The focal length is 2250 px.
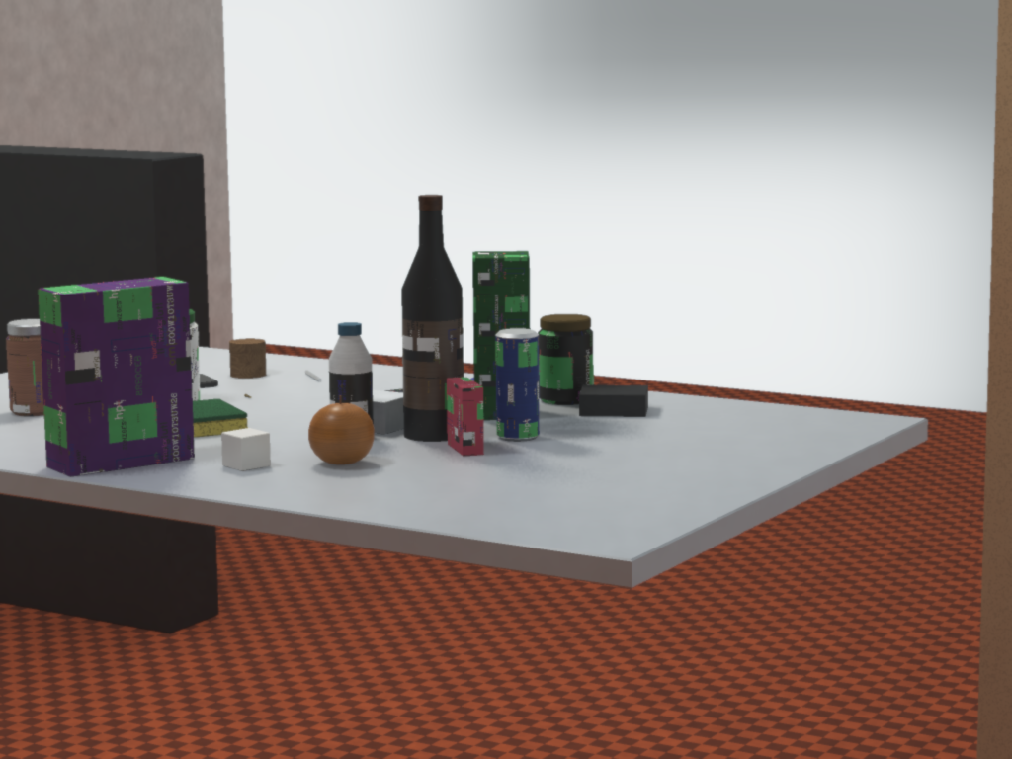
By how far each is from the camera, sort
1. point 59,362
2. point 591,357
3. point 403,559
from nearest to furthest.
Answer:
point 59,362, point 591,357, point 403,559

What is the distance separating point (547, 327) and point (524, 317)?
11.3 cm

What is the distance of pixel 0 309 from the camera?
5.020 meters

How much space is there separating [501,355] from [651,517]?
17.45 inches

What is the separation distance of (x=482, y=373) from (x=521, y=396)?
14.6 centimetres

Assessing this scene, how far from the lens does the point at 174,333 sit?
2657 mm

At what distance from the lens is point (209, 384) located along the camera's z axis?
3.155 metres

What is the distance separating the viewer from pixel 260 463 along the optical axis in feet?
8.666

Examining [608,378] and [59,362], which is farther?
[608,378]

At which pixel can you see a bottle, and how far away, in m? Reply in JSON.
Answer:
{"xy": [430, 328], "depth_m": 2.756}

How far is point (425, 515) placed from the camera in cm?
240.7

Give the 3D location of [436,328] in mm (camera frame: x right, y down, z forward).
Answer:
(-85, -62, 2756)

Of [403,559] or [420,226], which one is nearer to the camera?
[420,226]

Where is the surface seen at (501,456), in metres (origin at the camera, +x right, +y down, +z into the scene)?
(-0.005, 0.092, 2.696)

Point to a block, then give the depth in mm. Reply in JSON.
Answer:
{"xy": [246, 449], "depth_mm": 2626}

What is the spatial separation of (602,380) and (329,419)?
5.274 m

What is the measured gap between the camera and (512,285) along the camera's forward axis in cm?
287.8

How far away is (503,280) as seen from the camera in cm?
287.7

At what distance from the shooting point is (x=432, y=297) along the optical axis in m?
2.749
